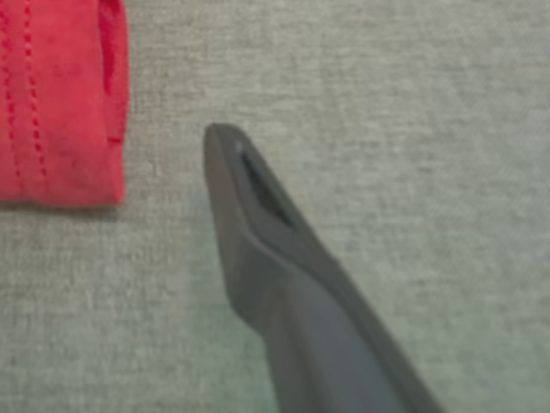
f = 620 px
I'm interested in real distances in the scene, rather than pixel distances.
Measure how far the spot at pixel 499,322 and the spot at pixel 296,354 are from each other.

5.3 centimetres

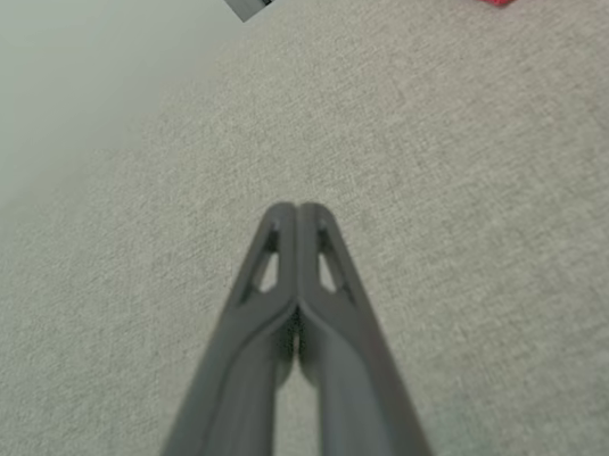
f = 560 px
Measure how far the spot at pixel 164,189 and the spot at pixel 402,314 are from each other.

17.6 centimetres

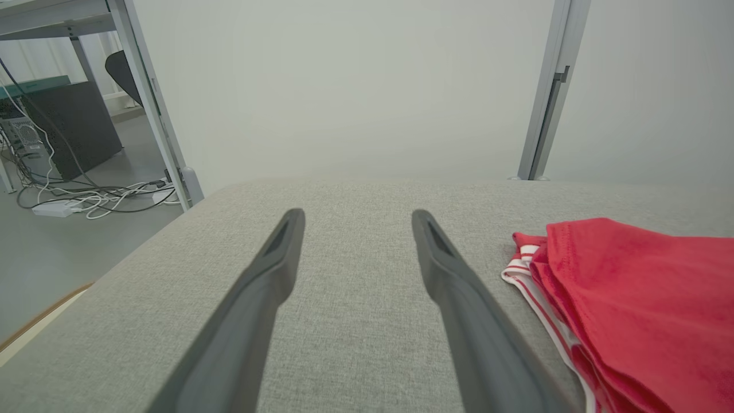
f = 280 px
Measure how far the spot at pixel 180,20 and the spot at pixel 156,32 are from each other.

9.0 centimetres

